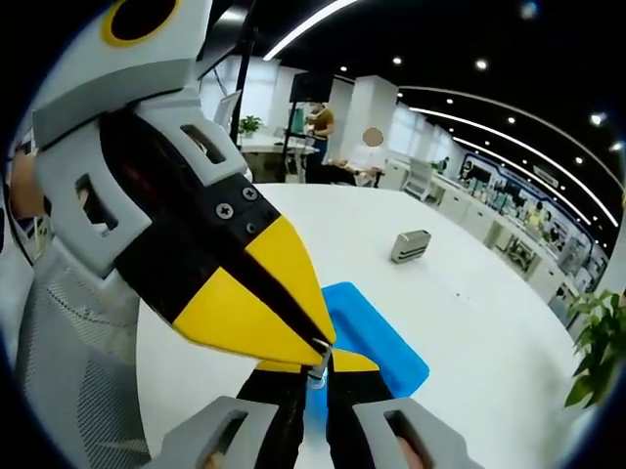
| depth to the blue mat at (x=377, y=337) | 0.239 metres |
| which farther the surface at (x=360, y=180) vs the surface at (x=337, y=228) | The surface at (x=360, y=180) |
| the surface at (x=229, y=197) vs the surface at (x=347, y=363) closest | The surface at (x=229, y=197) |
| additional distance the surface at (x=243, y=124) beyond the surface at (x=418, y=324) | 2.142 metres |
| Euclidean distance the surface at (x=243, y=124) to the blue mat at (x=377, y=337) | 3.114 metres |
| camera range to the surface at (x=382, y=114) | 3.326 metres |
